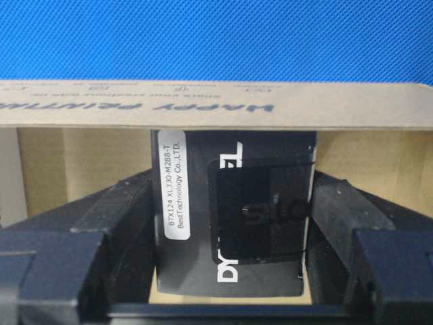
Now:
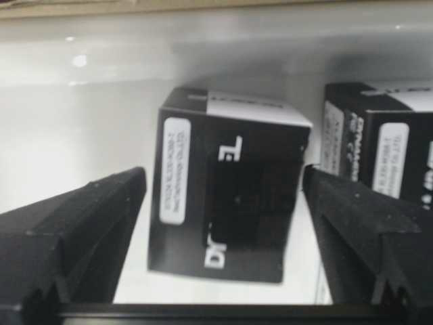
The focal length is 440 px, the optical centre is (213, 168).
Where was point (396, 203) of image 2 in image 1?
on the gripper
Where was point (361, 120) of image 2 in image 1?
out of view
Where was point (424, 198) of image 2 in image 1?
out of view
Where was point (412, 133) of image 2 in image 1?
out of view
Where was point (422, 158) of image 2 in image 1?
out of view
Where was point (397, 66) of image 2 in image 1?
out of view
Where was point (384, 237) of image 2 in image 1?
on the gripper
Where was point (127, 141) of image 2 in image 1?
out of view
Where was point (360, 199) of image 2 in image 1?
on the gripper
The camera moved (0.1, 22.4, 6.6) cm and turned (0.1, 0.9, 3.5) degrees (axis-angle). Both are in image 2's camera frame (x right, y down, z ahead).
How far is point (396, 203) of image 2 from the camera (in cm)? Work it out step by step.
Same point in image 1: it moves with the camera, so can't triangulate
Depth by eye: about 11.3 cm
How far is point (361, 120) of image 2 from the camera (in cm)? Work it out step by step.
Same point in image 1: out of view, so can't triangulate
Depth by eye: about 13.9 cm
